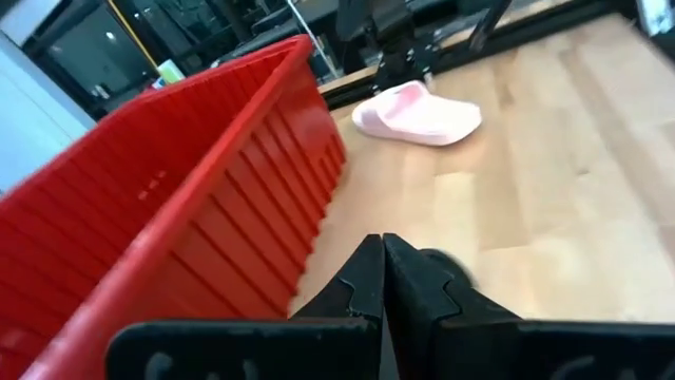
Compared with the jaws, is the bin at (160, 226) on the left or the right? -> I'm going with left.
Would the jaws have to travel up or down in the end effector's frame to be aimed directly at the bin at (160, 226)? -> It's down in the gripper's frame.
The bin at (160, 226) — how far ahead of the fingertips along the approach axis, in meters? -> I'd say 0.122 m.
